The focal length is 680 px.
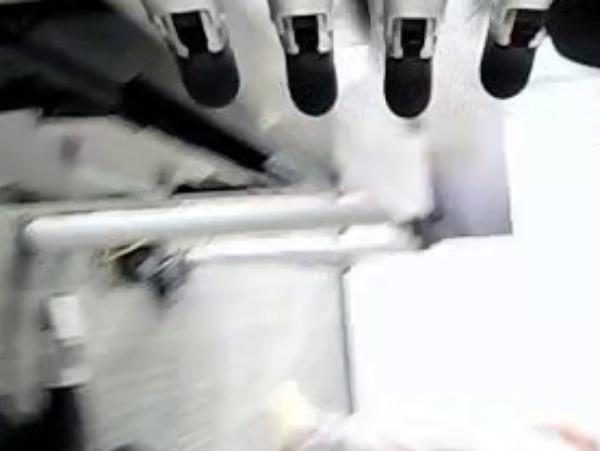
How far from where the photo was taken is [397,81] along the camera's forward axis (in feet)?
0.578

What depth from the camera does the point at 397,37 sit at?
0.162 m

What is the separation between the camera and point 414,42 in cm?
16.1

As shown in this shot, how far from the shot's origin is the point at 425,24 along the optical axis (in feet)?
0.511

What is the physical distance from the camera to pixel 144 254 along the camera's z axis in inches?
61.55
